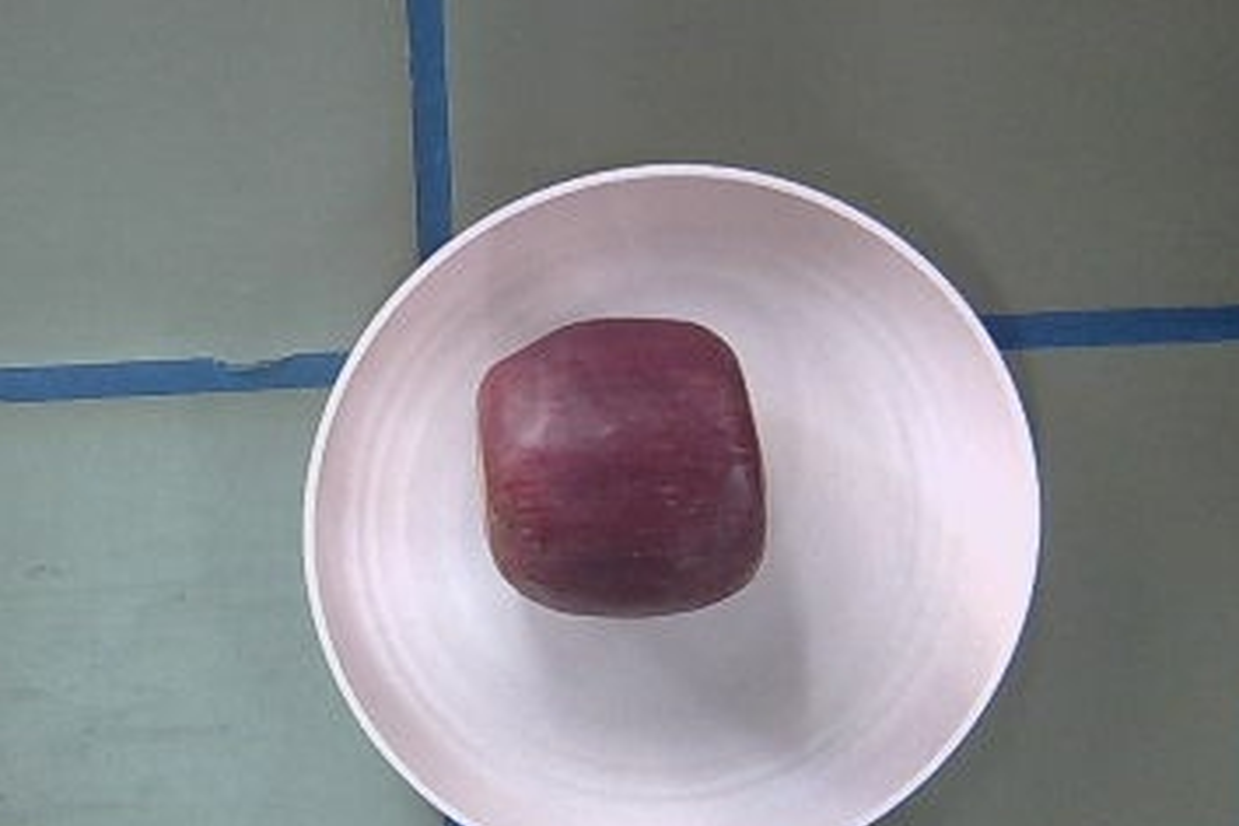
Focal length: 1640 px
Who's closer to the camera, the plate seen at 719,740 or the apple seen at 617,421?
The nearer one is the apple.

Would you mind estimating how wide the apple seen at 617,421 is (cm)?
It's about 6 cm across.

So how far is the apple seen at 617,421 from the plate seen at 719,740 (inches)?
Looks like 5 in.

